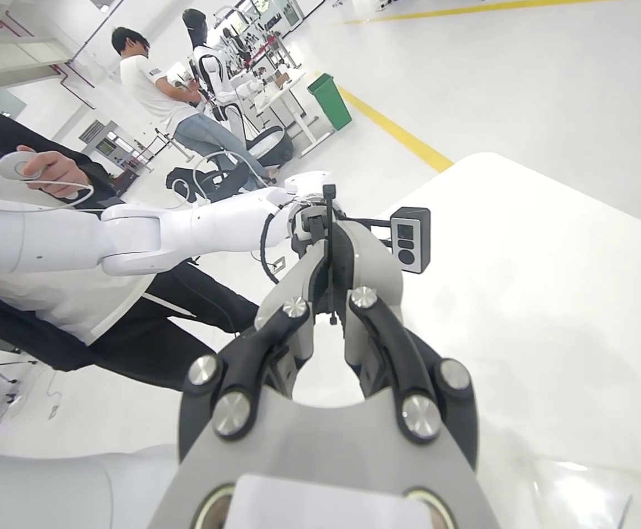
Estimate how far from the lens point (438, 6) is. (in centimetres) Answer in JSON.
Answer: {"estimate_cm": 281.6}
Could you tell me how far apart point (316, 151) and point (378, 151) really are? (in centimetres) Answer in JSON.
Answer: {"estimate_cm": 85.6}
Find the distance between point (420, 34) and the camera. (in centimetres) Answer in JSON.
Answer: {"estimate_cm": 269.2}
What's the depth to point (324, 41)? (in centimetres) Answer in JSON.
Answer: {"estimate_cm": 512.3}
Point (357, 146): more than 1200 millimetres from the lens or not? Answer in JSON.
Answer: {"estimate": true}
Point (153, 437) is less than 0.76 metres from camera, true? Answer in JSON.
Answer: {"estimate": false}
